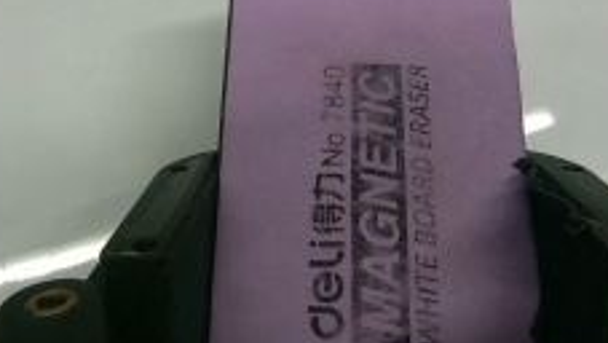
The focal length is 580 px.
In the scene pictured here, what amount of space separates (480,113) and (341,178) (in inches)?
0.97

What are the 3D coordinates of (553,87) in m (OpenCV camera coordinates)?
(0.066, -0.022, 0.152)

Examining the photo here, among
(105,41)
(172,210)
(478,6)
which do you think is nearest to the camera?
(172,210)

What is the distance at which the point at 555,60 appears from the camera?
15.5 cm

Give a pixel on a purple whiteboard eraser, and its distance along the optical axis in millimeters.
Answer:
(368, 188), 86 millimeters

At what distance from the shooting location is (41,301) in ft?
0.204

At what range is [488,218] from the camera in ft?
0.277

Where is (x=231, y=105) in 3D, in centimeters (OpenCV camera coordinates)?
(-1.1, -1.0, 9.0)

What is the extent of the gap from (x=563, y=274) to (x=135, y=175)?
0.319 feet

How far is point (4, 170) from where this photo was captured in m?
0.137

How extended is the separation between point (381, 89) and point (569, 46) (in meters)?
0.092

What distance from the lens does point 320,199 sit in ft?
0.279

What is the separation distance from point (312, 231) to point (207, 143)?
0.213 feet

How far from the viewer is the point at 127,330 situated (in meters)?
0.068

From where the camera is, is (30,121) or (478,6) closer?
(478,6)

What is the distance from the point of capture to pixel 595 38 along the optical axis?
0.159m

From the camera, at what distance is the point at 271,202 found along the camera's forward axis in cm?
8.5

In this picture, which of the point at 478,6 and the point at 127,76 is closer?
the point at 478,6
